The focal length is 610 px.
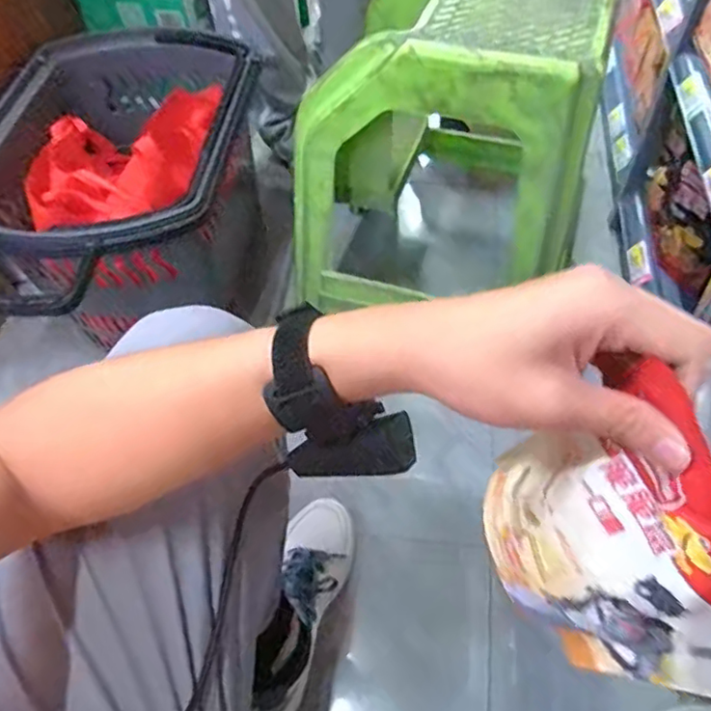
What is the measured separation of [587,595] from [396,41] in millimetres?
574

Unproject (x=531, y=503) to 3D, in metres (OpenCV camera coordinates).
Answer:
(0.101, 0.084, 0.344)

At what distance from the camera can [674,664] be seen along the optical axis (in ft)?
0.934

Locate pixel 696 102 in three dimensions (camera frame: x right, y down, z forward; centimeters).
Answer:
(47.0, -34.8, 82.9)

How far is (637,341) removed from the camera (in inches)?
10.02

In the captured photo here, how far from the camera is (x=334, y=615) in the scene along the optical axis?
81.9 centimetres

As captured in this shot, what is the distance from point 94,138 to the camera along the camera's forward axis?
99.6 centimetres

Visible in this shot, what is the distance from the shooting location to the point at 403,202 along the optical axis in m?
1.233

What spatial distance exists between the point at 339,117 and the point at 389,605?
2.293 feet

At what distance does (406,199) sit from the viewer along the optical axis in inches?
48.50

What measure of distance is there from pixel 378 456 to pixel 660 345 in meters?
0.156

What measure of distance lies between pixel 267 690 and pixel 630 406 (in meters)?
0.585

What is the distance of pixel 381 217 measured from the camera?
1.259m

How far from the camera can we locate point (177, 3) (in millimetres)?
1004

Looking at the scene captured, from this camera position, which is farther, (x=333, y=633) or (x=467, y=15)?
(x=333, y=633)

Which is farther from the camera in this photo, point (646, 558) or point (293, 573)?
point (293, 573)

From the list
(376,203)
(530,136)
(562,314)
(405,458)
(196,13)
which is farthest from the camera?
(196,13)

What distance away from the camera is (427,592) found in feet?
2.942

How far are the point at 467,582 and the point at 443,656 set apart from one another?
0.356 ft

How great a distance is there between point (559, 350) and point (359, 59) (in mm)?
530

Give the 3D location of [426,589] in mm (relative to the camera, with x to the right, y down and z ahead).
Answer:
(107, 348, 897)

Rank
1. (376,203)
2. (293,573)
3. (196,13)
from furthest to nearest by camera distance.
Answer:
(196,13) → (376,203) → (293,573)

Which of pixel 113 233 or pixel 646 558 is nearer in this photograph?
pixel 646 558
